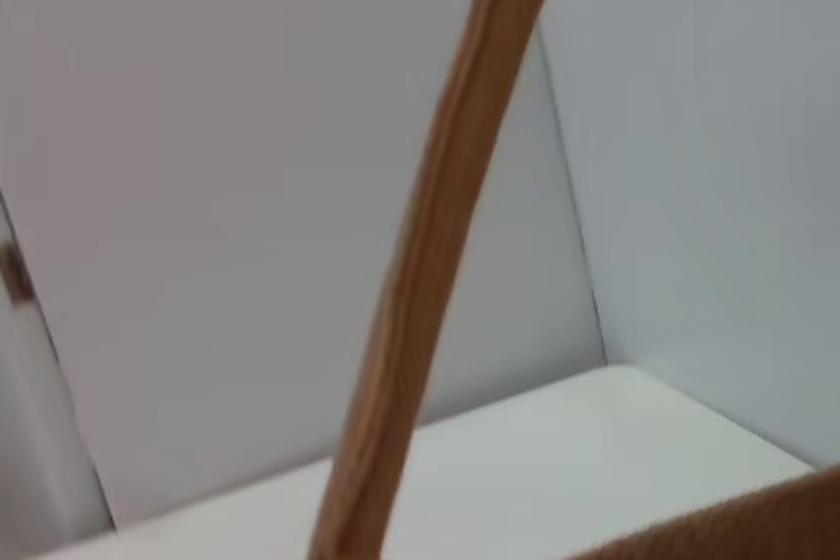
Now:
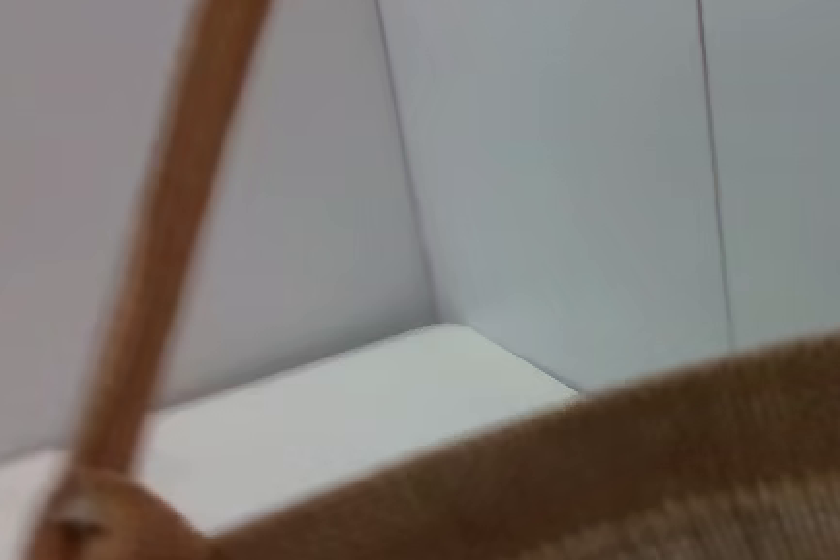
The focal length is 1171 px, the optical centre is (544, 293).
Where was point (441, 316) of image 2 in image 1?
[609, 358]
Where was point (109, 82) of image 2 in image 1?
[297, 137]
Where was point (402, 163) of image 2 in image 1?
[570, 207]
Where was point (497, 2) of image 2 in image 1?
[670, 48]
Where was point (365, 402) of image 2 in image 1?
[539, 444]
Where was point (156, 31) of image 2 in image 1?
[340, 87]
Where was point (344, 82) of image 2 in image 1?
[514, 129]
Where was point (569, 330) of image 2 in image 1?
[745, 374]
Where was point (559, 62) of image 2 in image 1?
[736, 106]
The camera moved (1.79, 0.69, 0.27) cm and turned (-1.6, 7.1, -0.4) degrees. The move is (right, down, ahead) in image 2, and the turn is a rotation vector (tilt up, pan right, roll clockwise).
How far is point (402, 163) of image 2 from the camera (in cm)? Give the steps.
Match in image 1: (570, 207)
Lens distortion: small
Corrected for the turn = (570, 207) rotated by (1.6, -7.1, 0.4) degrees = (425, 173)
Parallax in x = 425 − 402 = 23 px
Pixels from centre = 425 − 544 = -119 px
Depth = (focal length × move right − pixels from centre × move ahead) ÷ parallax = (1171 × 1.79 − (-119) × 0.27) ÷ 23 = (2096.09 − (-32.13)) ÷ 23 = 2128.22 ÷ 23 = 92.5 cm
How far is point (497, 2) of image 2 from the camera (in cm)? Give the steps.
Match in image 1: (670, 48)
Lens distortion: small
Corrected for the turn = (670, 48) rotated by (1.6, -7.1, 0.4) degrees = (527, 16)
Parallax in x = 527 − 497 = 30 px
Pixels from centre = 527 − 544 = -17 px
Depth = (focal length × move right − pixels from centre × move ahead) ÷ parallax = (1171 × 1.79 − (-17) × 0.27) ÷ 30 = (2096.09 − (-4.59)) ÷ 30 = 2100.68 ÷ 30 = 70.0 cm
